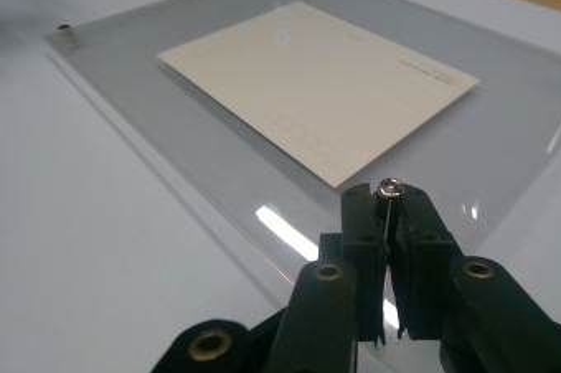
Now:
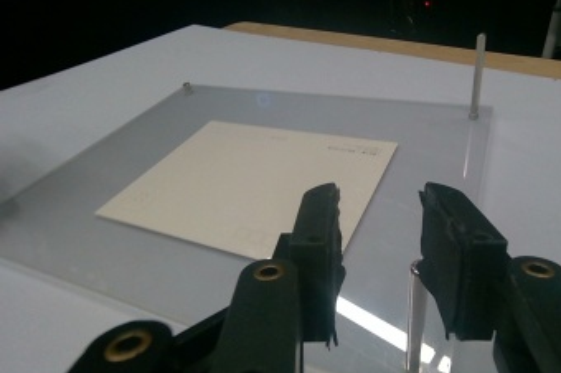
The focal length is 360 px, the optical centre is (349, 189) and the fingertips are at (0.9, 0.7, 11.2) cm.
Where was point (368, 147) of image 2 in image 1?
[445, 74]
